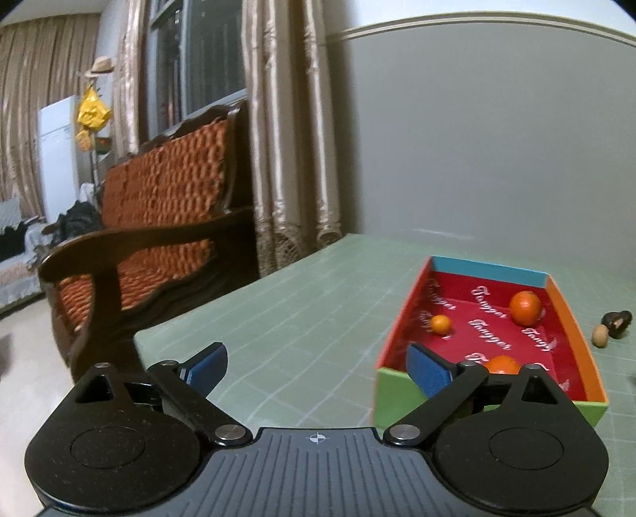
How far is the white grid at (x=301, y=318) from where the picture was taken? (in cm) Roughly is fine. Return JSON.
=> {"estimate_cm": 35}
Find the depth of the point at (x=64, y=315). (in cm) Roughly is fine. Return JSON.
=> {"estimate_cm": 57}
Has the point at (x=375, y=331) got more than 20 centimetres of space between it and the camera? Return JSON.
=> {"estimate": true}
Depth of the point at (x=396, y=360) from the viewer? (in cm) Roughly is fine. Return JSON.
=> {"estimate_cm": 22}
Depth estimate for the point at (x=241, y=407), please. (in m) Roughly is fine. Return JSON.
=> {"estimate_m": 0.22}
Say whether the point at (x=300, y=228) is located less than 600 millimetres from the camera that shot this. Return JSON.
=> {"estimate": false}
